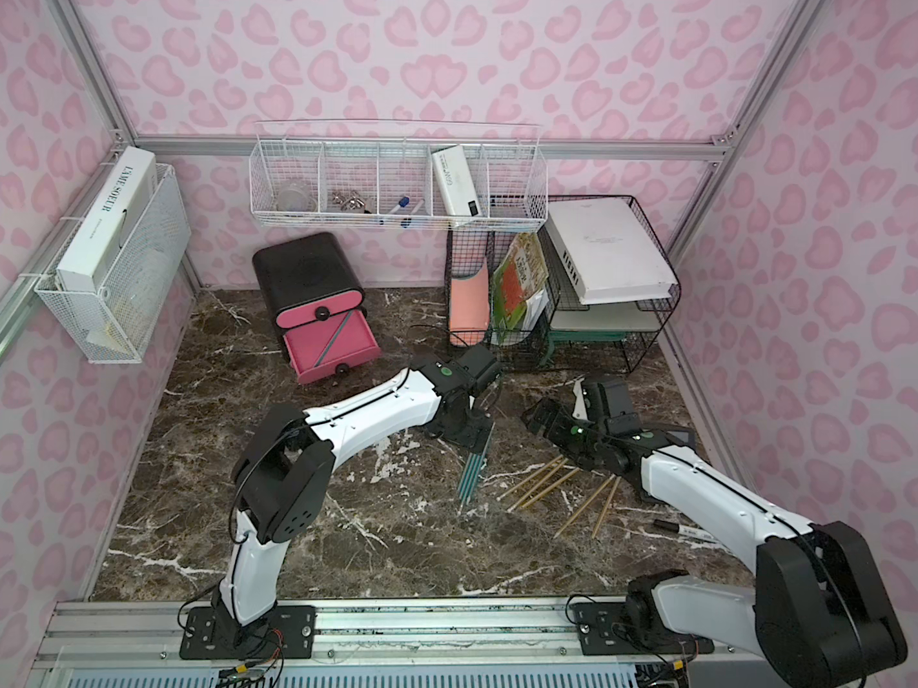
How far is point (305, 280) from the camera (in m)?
1.019
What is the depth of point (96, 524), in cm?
88.5
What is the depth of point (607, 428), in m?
0.689
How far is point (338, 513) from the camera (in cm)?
87.4
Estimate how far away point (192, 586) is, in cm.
79.8
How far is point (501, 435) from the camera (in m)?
0.970
